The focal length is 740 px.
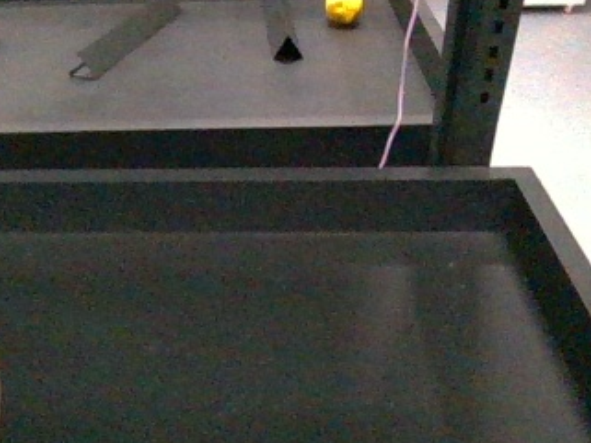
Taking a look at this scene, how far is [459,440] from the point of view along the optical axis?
0.597 metres

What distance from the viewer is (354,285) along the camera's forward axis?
76.2cm

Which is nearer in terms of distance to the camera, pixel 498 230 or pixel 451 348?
pixel 451 348

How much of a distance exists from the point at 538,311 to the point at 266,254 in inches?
11.12

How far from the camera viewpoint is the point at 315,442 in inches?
23.15

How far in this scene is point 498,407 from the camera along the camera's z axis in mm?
629

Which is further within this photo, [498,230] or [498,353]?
[498,230]

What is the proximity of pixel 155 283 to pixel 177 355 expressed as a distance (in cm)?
11.0

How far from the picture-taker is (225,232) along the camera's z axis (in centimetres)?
83.2

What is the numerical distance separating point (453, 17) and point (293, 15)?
2.315 ft

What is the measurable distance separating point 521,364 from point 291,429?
22.3cm

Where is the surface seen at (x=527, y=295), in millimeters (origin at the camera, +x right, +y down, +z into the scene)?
(232, 74, 757)

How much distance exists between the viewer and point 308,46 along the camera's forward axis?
1.302 m

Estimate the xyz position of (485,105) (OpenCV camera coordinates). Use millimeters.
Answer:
(202, -124, 800)

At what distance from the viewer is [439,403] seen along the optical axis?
0.630m

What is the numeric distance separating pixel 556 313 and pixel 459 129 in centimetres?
23.0

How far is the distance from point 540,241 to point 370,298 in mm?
176

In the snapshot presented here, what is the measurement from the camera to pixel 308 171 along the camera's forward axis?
82.2 centimetres

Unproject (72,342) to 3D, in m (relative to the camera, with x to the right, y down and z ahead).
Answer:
(-0.209, 0.114, 0.676)

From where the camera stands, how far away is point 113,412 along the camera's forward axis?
607 millimetres
